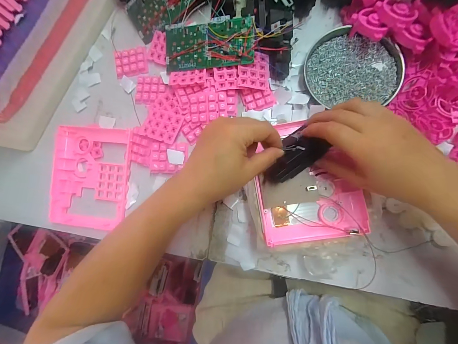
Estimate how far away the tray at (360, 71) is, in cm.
31.9
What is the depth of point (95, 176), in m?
0.342
